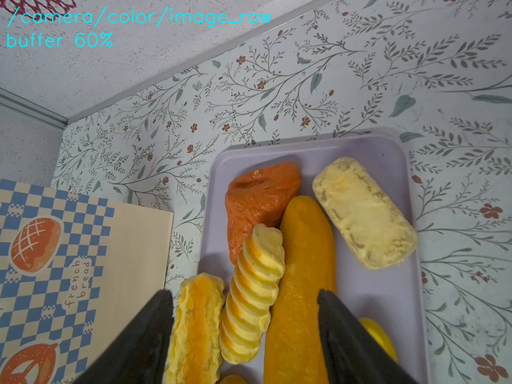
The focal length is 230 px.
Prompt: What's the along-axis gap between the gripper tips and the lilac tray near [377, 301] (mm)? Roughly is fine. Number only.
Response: 95

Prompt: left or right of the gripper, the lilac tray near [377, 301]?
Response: right

